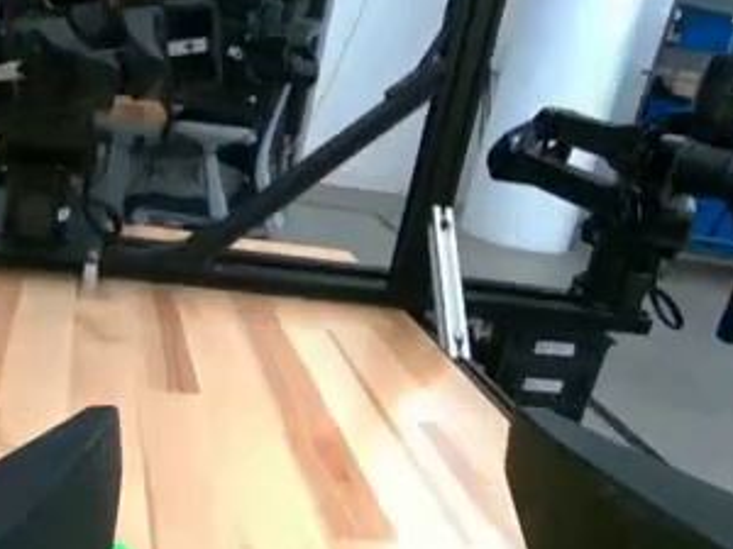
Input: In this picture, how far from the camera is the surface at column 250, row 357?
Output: 61.1 cm
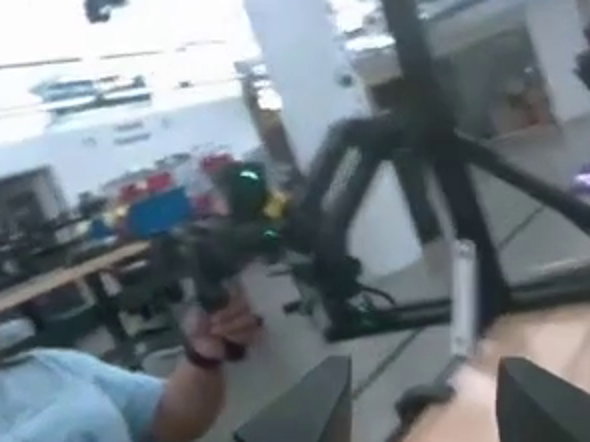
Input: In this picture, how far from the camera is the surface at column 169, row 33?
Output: 463.5 cm
